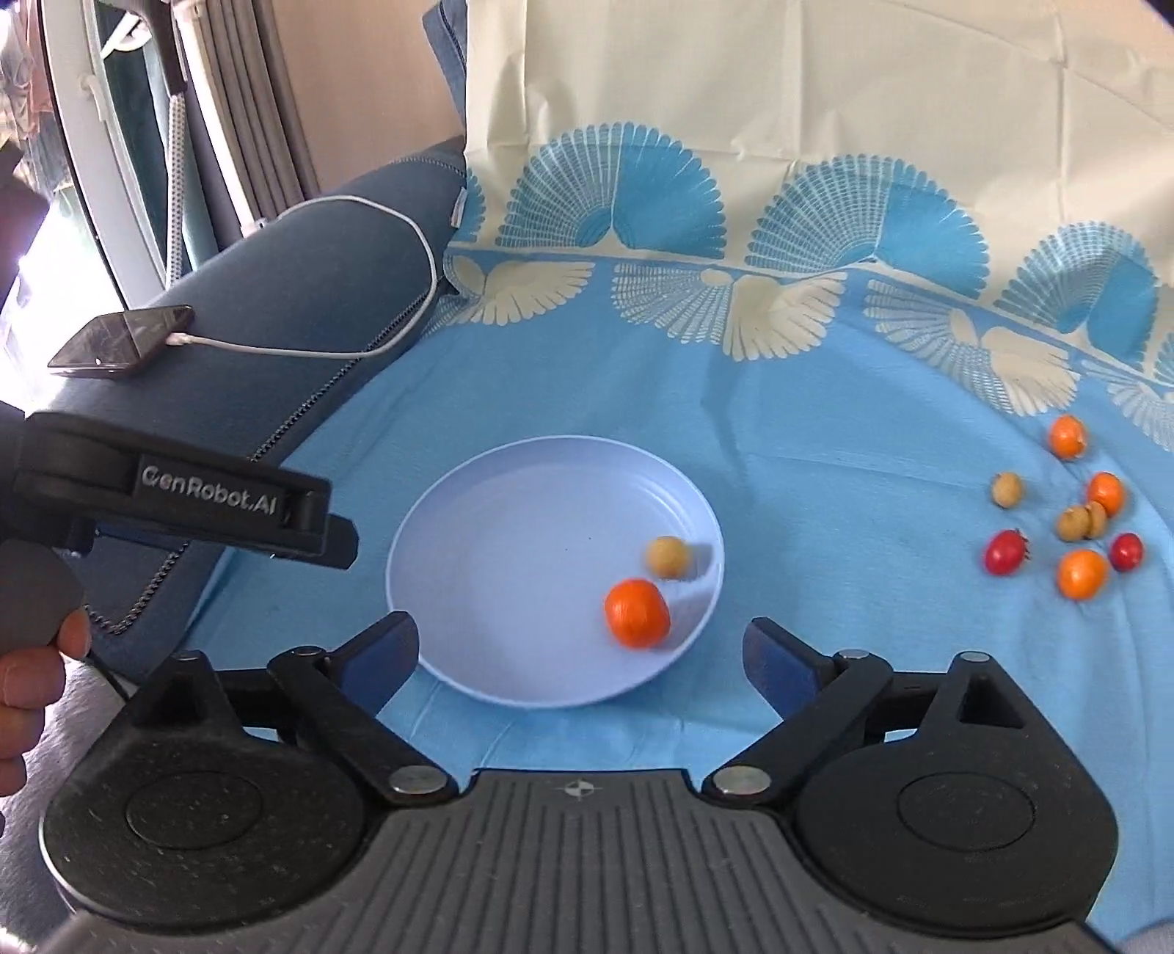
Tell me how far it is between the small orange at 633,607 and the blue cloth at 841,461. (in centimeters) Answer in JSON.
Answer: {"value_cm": 20.5}
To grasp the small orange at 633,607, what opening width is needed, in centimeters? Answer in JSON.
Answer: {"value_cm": 3.1}
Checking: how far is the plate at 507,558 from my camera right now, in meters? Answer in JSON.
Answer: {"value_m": 0.330}
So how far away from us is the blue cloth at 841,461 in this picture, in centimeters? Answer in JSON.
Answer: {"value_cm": 36.4}
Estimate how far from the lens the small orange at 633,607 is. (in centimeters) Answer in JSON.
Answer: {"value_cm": 26.5}
